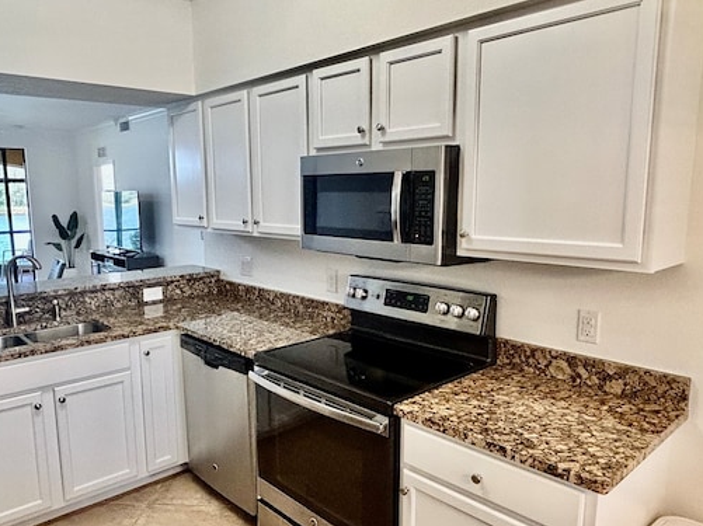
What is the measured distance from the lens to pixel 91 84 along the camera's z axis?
2606mm

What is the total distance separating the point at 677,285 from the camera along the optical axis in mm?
1681

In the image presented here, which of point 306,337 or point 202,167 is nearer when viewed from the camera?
point 306,337

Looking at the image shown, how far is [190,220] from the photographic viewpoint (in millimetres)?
3149

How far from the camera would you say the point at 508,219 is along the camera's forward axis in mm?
1709

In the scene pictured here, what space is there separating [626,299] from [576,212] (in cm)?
41

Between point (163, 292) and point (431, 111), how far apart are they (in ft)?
6.96

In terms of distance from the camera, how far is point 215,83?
281cm

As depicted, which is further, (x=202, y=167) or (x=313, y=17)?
(x=202, y=167)

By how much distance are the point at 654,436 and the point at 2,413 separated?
2.40m

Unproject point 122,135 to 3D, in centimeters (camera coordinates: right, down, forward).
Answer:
(-276, -154, 645)

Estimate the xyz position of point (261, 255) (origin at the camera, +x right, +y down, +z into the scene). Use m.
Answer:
(-0.53, -0.04, 3.16)

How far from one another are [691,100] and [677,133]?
12 centimetres

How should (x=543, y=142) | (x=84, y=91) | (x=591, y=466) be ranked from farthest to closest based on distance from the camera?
1. (x=84, y=91)
2. (x=543, y=142)
3. (x=591, y=466)

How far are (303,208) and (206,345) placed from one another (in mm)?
826

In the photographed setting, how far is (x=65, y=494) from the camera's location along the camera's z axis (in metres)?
2.42

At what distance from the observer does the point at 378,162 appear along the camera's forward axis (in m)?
1.96

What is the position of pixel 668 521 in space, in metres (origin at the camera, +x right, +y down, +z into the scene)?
(0.94, 0.77, 1.66)

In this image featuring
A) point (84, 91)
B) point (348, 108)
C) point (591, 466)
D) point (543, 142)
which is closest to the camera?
point (591, 466)

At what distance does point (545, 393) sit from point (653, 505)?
1.42 feet

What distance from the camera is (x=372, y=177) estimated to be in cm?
199

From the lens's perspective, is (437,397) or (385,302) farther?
(385,302)

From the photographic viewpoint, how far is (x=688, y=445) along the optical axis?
1.69 m
